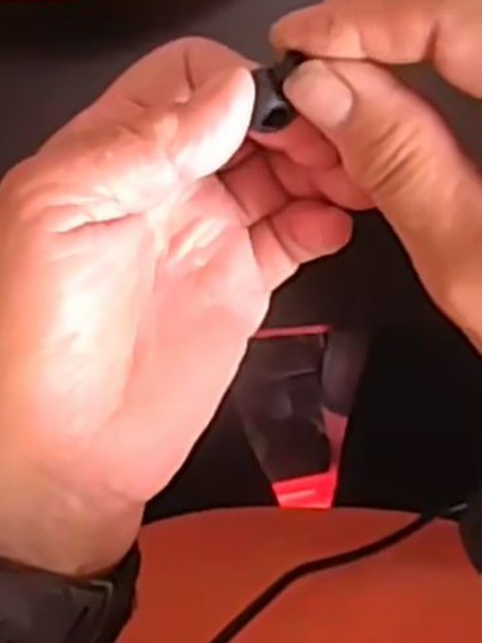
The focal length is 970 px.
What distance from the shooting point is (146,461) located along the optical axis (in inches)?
9.42

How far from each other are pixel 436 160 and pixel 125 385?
0.09 m

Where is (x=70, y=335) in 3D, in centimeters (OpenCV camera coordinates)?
(-3.8, 0.3, 21.4)

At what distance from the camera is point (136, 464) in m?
0.24

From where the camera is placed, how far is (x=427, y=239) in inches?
8.44

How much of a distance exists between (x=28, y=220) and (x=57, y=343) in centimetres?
2.8

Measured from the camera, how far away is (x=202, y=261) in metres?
0.26

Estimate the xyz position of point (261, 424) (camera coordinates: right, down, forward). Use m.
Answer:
(0.019, 0.101, 0.994)

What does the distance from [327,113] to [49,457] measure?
100mm

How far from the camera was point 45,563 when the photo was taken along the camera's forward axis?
237 millimetres

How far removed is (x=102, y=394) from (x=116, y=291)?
24mm

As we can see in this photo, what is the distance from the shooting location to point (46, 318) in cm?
21.1

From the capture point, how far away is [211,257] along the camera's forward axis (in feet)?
0.86

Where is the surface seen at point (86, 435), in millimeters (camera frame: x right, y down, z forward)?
(-36, 26, 225)

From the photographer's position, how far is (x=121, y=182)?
0.22 m

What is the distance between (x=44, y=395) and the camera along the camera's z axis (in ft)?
0.71
